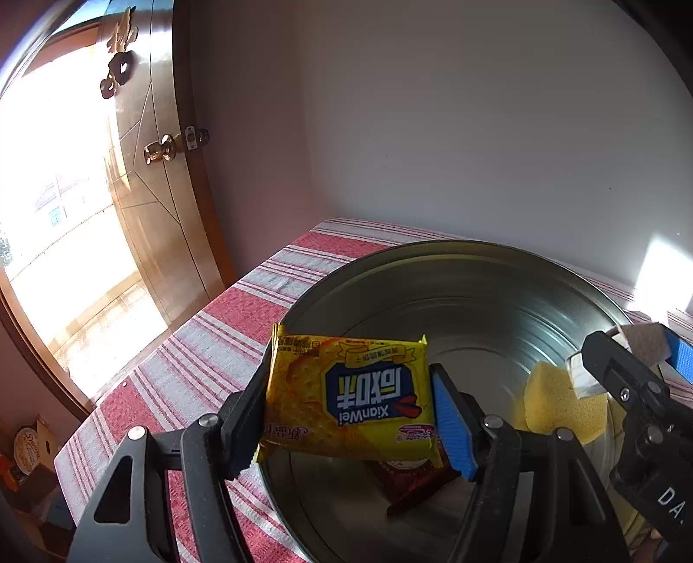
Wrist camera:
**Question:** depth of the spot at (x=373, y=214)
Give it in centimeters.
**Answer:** Around 47.1 centimeters.

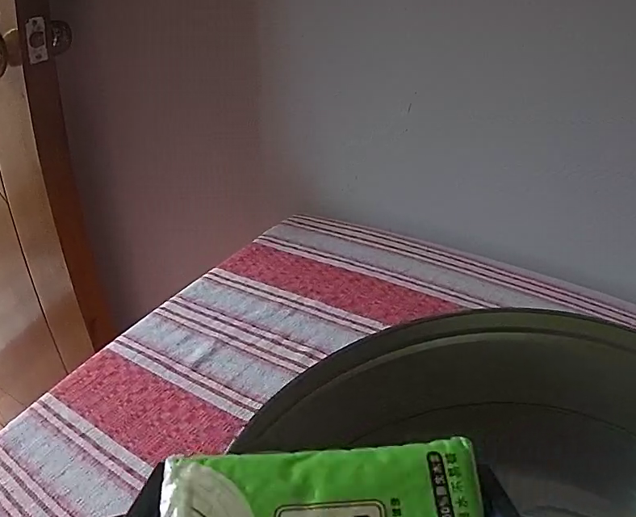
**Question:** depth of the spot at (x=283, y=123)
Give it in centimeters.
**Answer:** Around 49.5 centimeters.

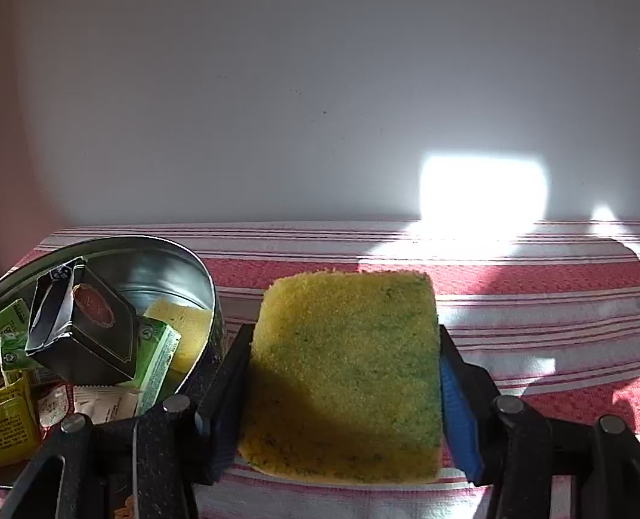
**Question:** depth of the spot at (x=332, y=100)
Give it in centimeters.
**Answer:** Around 40.3 centimeters.

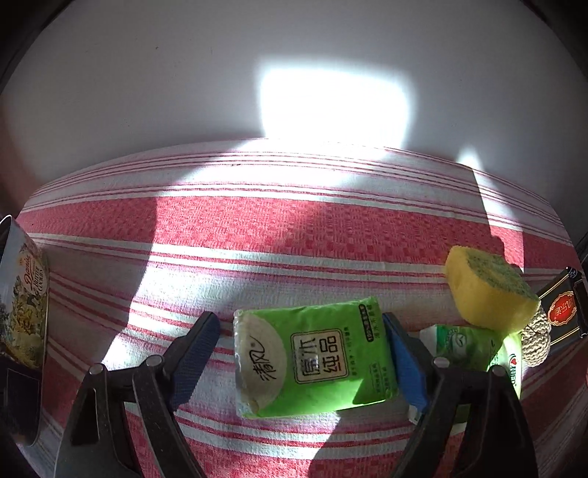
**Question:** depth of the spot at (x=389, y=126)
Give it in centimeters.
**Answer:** Around 22.0 centimeters.

